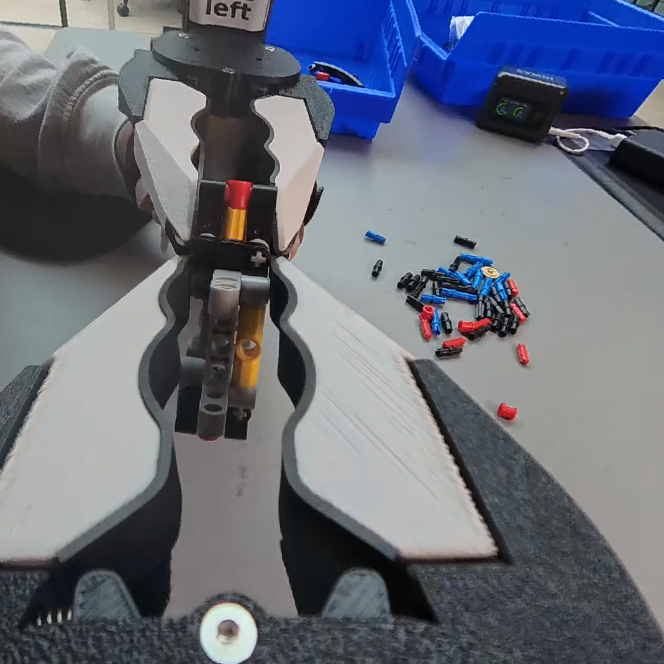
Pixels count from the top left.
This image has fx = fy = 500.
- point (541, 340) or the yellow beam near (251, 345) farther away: point (541, 340)
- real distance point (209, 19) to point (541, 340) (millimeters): 279
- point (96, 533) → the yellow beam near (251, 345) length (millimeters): 84
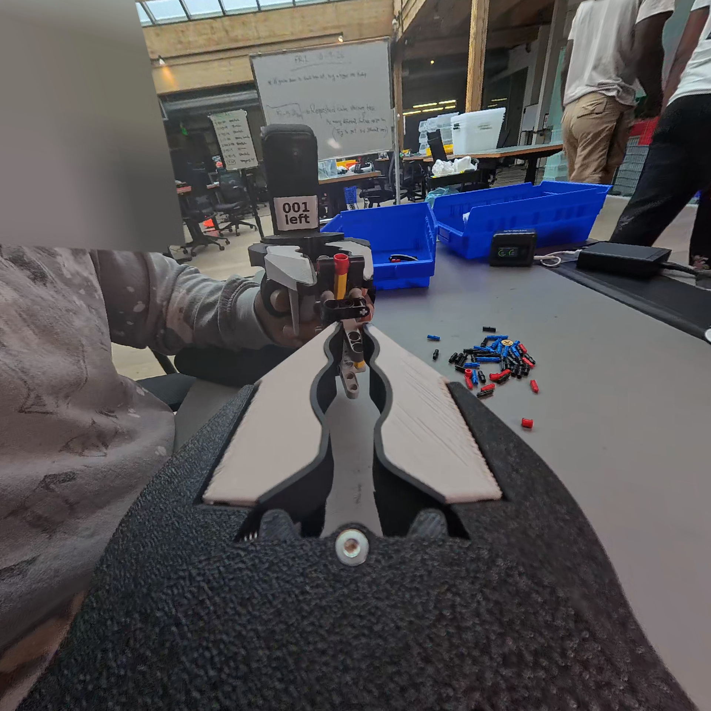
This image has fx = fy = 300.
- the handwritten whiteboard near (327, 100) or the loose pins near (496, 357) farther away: handwritten whiteboard
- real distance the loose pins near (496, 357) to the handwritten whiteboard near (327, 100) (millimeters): 2442
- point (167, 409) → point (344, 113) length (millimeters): 2468
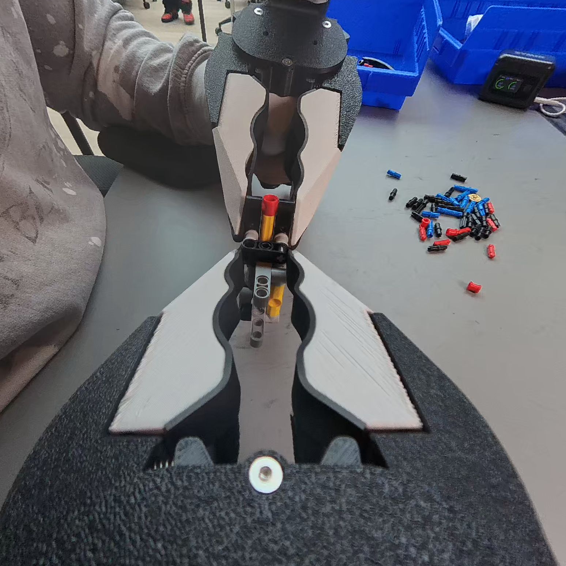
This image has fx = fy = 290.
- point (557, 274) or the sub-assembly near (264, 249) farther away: point (557, 274)
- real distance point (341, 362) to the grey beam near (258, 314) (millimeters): 72
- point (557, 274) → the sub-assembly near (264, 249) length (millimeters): 276
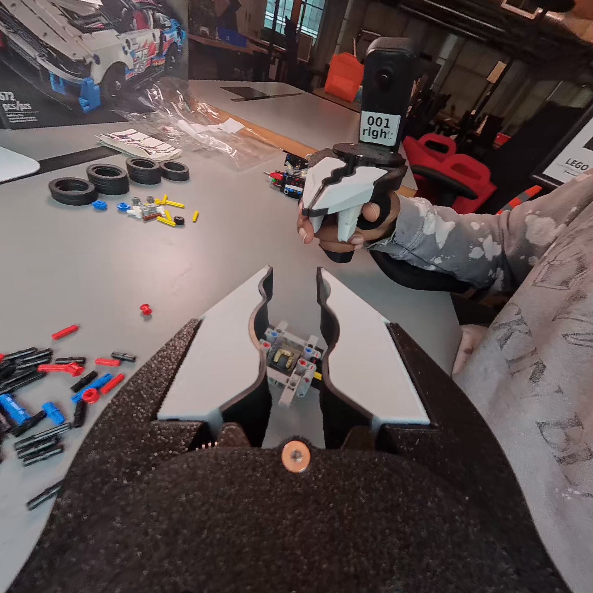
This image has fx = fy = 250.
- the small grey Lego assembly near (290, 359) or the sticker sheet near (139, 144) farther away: sticker sheet
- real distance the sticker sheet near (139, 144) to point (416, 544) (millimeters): 570
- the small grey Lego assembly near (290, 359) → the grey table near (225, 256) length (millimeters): 166
